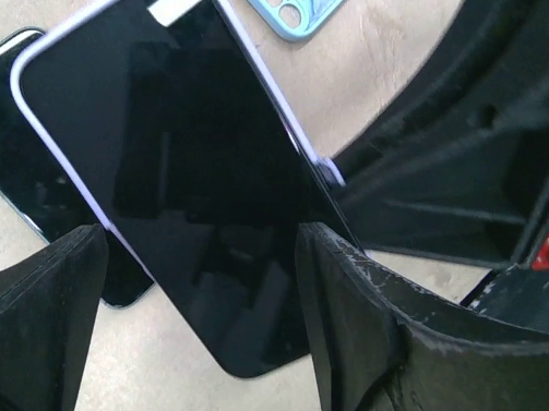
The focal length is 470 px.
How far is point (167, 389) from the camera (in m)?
0.26
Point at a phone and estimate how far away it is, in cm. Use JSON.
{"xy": [157, 111], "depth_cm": 15.3}
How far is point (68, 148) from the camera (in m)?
0.16
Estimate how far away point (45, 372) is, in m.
0.10
